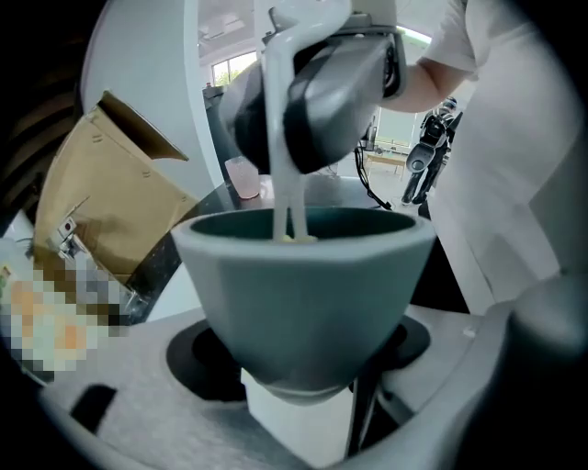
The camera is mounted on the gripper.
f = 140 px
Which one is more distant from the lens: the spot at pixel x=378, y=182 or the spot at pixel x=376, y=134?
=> spot at pixel x=376, y=134
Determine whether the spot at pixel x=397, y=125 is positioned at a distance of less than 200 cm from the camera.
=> no
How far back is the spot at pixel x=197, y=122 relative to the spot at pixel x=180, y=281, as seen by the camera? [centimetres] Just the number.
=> 27.9
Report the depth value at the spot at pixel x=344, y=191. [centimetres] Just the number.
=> 36.1
